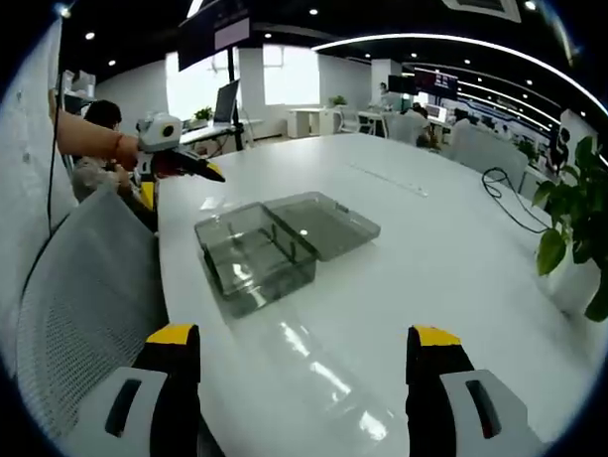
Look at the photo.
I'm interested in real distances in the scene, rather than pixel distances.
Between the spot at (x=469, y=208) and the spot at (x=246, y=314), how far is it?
About 553 mm, straight-line.
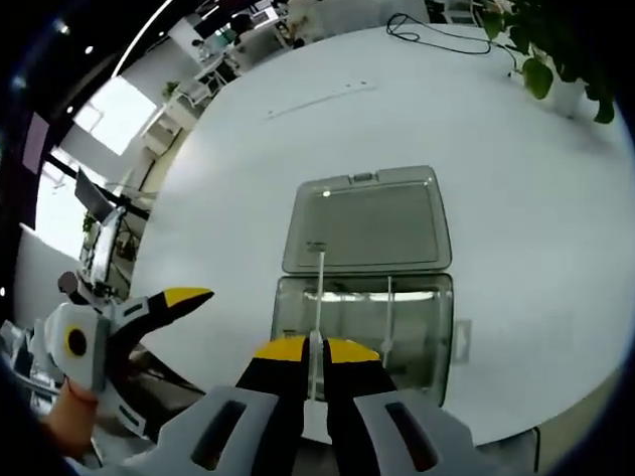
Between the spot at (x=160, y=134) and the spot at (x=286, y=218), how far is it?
About 4739 mm, straight-line.
